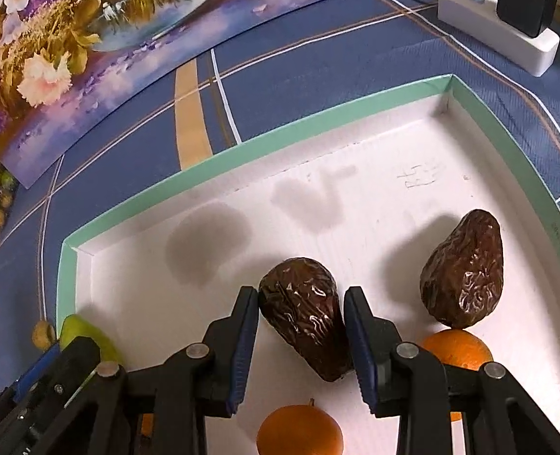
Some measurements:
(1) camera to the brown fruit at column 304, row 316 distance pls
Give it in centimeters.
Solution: Approximately 10.8 cm.
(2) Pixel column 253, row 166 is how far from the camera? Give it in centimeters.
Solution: 16.9 cm or so.
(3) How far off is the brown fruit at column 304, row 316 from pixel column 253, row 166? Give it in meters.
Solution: Somewhere around 0.095 m.
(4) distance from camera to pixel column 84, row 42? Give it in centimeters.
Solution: Somewhere near 22.3 cm.
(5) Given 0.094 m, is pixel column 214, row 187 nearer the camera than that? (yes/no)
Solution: No.
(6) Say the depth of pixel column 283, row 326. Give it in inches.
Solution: Maybe 4.4 in.
